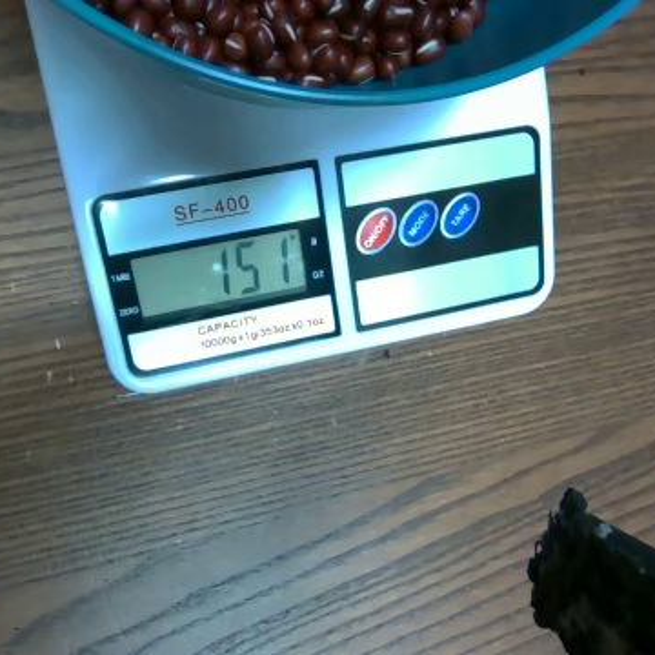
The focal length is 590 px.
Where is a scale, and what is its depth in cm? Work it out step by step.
Location: (304, 233)
Endpoints: (72, 200), (546, 105)
Span in the image = √((546 - 72)² + (200 - 105)²) = 483 px
Actual span ≈ 15.2 cm
Depth = focal length × actual span / span in the image = 590 × 15.2 / 483 = 18.6 cm
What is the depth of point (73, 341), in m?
0.195
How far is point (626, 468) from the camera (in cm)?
23.6
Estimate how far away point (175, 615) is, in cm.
21.2
